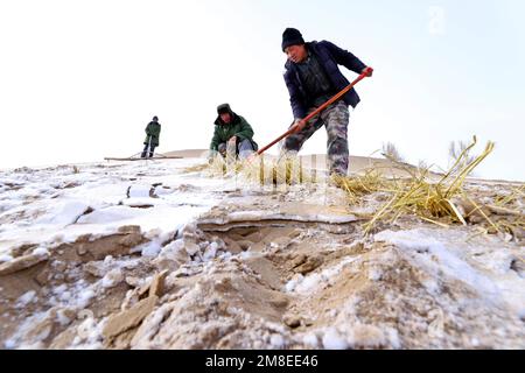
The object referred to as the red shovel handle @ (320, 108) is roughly 5 feet long.
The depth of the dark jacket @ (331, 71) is 12 feet.
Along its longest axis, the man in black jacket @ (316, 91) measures 5 feet.
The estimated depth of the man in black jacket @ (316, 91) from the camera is 13 feet.
